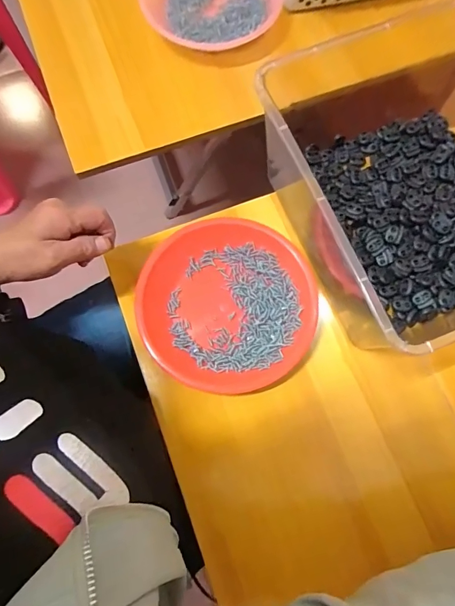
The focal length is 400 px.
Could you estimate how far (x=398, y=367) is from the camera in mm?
439

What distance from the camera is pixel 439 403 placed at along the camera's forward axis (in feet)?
1.415

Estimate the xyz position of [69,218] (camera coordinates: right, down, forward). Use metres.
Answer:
(-0.146, -0.078, 0.368)

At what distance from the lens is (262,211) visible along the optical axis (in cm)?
51.0

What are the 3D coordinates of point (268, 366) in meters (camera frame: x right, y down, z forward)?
(0.044, 0.068, 0.425)

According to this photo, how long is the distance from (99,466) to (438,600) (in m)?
0.231

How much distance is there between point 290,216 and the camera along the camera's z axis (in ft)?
1.622

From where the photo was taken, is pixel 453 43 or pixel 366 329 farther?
pixel 453 43

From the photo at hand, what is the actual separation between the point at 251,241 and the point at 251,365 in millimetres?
145

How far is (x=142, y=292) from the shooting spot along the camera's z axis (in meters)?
0.460

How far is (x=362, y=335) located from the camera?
447 mm

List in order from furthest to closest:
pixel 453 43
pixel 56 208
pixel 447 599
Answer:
pixel 453 43, pixel 56 208, pixel 447 599

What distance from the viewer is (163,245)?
0.463 m

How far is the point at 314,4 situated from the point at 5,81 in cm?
109.5

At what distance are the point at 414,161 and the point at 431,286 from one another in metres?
0.167

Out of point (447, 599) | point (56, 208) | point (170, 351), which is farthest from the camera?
point (170, 351)

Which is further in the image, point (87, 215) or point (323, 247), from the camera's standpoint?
point (323, 247)

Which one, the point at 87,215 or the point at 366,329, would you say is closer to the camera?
the point at 87,215

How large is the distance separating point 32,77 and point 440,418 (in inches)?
45.73

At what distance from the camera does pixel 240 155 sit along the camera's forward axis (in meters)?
0.863

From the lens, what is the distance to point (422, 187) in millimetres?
485

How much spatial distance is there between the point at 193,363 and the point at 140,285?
0.365ft

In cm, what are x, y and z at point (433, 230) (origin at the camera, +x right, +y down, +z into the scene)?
(23.6, -8.3, 45.5)
